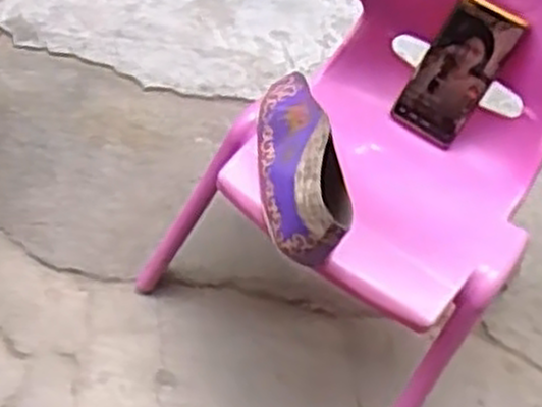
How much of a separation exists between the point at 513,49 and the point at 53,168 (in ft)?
1.973

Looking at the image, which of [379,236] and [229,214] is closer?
[379,236]

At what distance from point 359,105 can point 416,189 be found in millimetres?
122

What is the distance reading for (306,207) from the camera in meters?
0.748

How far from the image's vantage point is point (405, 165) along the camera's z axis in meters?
0.914

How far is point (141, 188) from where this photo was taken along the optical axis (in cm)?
110.1

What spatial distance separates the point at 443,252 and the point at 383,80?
0.227 meters

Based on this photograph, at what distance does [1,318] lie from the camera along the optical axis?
0.955 m

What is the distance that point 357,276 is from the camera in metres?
0.800

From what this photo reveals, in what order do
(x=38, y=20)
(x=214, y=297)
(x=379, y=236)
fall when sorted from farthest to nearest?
(x=38, y=20)
(x=214, y=297)
(x=379, y=236)

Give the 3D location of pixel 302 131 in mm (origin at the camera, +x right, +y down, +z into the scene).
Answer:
(29, -74, 832)

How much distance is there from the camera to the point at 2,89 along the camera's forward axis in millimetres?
1163

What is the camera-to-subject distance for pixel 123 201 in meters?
1.093

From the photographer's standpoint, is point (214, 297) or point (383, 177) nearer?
point (383, 177)

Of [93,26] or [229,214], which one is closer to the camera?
[229,214]

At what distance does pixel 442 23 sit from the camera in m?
0.900

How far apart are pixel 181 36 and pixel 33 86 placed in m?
0.252

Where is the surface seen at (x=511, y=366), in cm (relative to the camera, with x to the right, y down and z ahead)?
(27.8, 19.0, 105.5)

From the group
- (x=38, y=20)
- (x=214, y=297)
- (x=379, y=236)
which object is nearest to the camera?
(x=379, y=236)

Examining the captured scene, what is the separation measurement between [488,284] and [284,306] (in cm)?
29.5

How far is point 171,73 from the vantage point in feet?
4.019

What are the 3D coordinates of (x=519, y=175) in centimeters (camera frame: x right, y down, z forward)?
(24.9, -3.2, 89.5)

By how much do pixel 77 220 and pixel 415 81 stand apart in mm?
466
